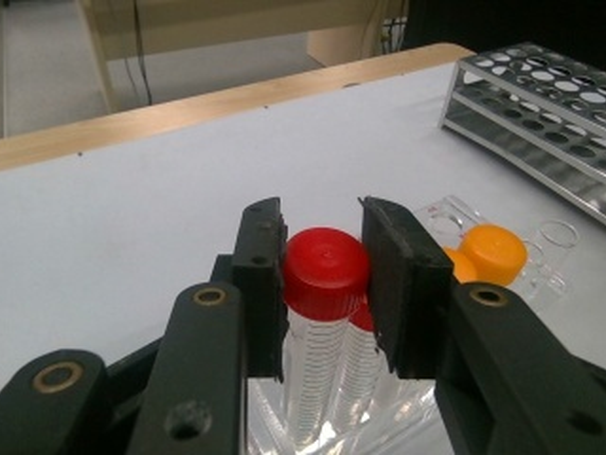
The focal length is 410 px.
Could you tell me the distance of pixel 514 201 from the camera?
14.07 inches

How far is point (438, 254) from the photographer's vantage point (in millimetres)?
82

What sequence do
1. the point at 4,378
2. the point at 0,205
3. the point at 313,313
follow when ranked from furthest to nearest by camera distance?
1. the point at 0,205
2. the point at 4,378
3. the point at 313,313

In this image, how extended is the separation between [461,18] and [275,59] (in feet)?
4.03

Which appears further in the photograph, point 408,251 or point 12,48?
point 12,48

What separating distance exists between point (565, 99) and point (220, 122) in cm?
31.2

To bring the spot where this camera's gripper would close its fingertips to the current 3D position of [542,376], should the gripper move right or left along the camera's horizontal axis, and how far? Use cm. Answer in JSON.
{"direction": "right", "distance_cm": 2.9}

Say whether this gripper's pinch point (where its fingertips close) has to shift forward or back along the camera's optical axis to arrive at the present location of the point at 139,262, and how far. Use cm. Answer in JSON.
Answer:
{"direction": "forward", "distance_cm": 17.2}

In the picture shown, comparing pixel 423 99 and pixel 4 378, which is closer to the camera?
pixel 4 378

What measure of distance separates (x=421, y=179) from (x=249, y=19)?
1.40 meters

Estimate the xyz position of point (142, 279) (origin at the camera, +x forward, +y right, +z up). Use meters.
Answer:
(0.274, -0.109, -0.036)

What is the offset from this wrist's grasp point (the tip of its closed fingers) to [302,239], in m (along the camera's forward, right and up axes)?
(-0.007, -0.004, -0.001)

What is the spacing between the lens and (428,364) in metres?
0.09

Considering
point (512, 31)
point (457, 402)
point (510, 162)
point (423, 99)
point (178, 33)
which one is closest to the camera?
point (457, 402)

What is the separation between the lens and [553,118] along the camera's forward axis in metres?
0.39

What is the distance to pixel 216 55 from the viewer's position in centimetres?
231.9

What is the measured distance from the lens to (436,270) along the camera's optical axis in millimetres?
79

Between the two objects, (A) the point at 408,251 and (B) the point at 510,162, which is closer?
(A) the point at 408,251

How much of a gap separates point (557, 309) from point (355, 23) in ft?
5.68

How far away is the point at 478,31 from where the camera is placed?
1.26 meters

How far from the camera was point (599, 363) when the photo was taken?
25.0 centimetres

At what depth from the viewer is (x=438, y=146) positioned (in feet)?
1.37

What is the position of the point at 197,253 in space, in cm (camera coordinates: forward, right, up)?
(29.5, -7.7, -1.9)

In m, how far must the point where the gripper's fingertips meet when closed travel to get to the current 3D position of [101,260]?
0.23

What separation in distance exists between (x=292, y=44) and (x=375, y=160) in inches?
92.68

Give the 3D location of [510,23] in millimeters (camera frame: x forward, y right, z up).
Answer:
(1160, 570, 562)

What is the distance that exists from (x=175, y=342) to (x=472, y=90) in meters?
0.43
